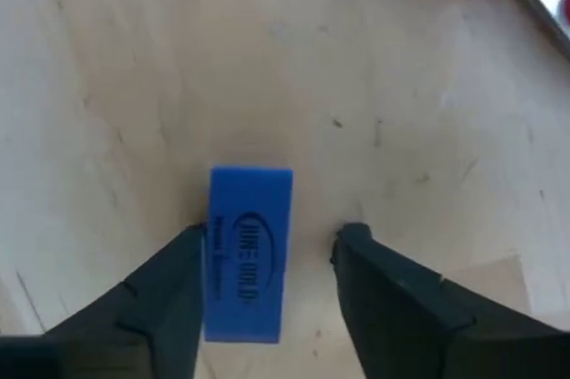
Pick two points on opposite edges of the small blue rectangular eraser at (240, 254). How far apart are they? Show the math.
Physical span ≈ 1.7 cm
Edges: (207, 252), (286, 258)
Span in pixels = √((286 − 207)² + (258 − 252)²) = 79 px
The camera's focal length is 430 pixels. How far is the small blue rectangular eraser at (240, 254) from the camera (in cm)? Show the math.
Depth = focal length × physical span / span in pixels = 430 × 1.7 / 79 = 9.3 cm
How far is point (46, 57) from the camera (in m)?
0.091
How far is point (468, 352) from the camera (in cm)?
5.7
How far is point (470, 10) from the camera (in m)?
0.083
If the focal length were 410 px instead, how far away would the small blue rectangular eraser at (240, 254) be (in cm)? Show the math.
Depth = focal length × physical span / span in pixels = 410 × 1.7 / 79 = 8.8 cm
